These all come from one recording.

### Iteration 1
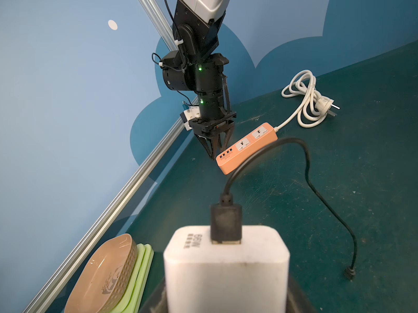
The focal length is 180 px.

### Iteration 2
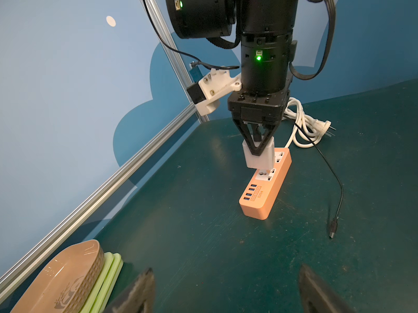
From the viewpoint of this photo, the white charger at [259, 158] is 309 mm away.
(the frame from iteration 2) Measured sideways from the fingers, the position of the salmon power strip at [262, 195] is 64 mm right.
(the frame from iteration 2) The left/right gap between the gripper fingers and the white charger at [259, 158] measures 58 mm right.
